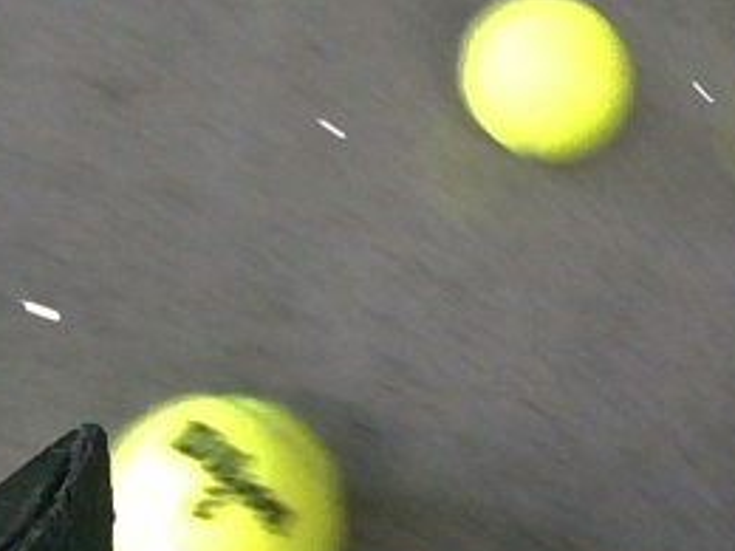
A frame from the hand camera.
Prompt: What's the z-distance of the yellow tennis ball near [547, 66] from the camera? I need it in centimetres. No need to be exact.
Response: about 46cm

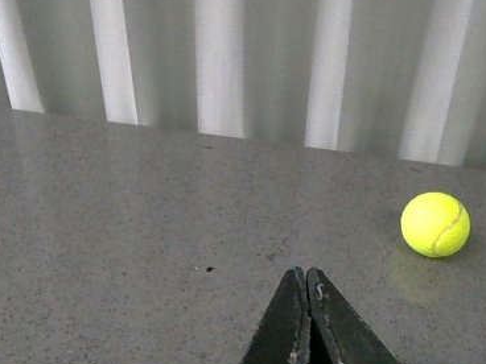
Prompt: What's the z-distance of the yellow tennis ball near [435, 218] from the camera? I need it in centimetres. No need to be exact.
Response: about 52cm

